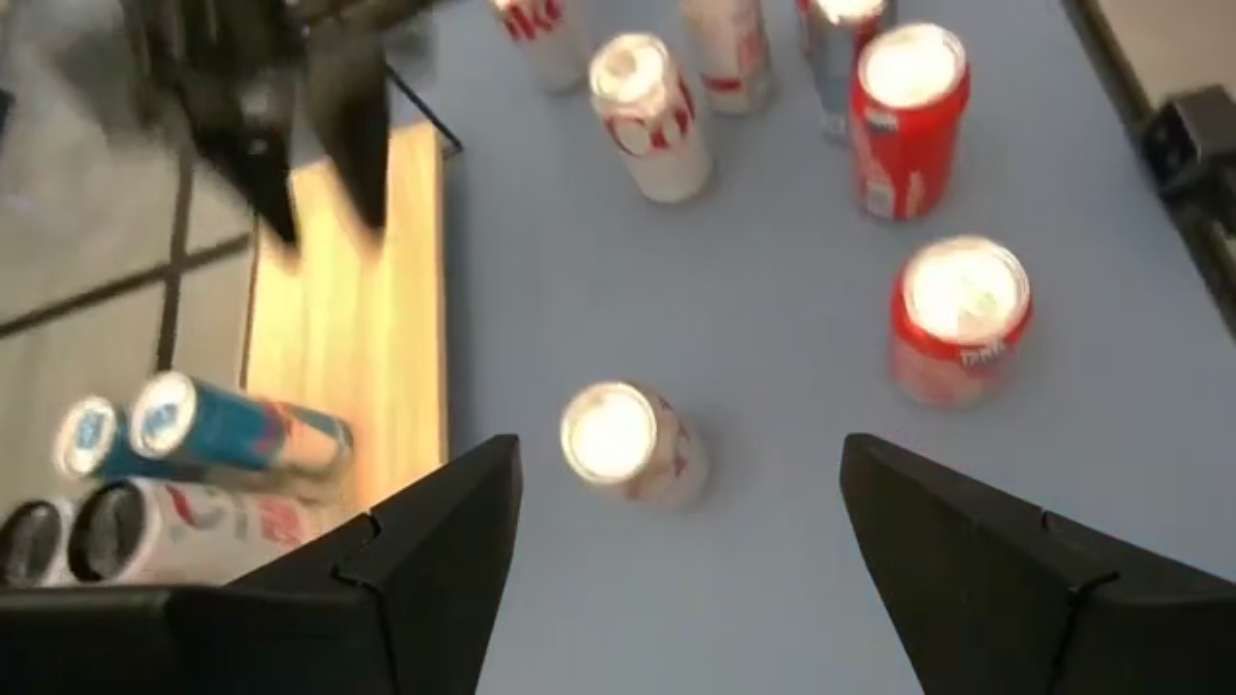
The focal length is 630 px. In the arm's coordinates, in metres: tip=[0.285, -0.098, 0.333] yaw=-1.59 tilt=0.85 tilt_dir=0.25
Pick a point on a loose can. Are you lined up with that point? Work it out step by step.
Loose can: at (618, 443)
Where the gripper would land if it went straight down: (791, 605)
Offset right in the image ≈ -0.070 m
Offset up in the image ≈ 0.070 m
Image right, in the arm's axes = (cos(yaw), sin(yaw)) = (cos(-1.59), sin(-1.59)) = (-0.019, -1.000)
Image up, in the arm's axes = (-sin(yaw), cos(yaw)) = (1.000, -0.019)
Move = offset right * image right + offset up * image up = -0.070 * (-0.019, -1.000) + 0.070 * (1.000, -0.019) = (0.071, 0.069) m
Goal = tip + move = (0.285, -0.098) + (0.071, 0.069) = (0.356, -0.029) m
Length of the move = sqrt(0.071^2 + 0.069^2) = 0.099 m
Lined up (within 0.02 m)? 0.099 >= 0.02, so no
